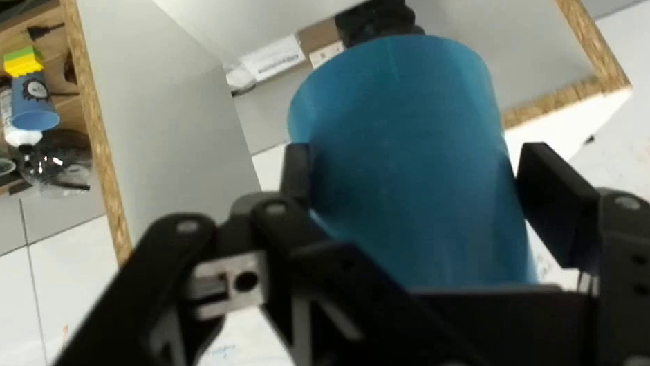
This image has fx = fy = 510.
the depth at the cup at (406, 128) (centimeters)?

14.7 cm

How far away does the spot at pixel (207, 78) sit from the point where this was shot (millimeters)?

533 mm

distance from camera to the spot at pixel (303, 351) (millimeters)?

101 mm

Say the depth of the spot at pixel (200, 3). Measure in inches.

20.0 in

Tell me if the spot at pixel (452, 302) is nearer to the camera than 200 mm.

Yes

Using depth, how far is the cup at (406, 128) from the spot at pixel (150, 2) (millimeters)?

414 mm

